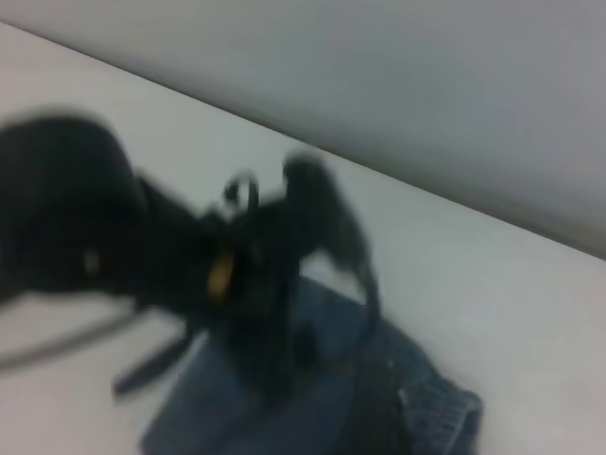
> Which of the spot at pixel (417, 193) and the point at (441, 423) is at the front, depth-wise?
the point at (441, 423)
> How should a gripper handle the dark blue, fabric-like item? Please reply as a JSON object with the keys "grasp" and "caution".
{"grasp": "Pinch a raised fold or edge gently and lift slowly.", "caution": "The item appears soft and may shift or change shape when lifted."}
> How do the grey wall at (425, 66) and the spot at pixel (200, 192) compare, which is closer to the camera?
the grey wall at (425, 66)
> I want to know how far the spot at pixel (349, 123) is from the camera.
75.7 cm
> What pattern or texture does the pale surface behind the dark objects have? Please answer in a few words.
Plain and smooth-looking, without a pattern.
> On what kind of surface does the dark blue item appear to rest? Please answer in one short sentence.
It appears to rest on a plain, whitish surface.
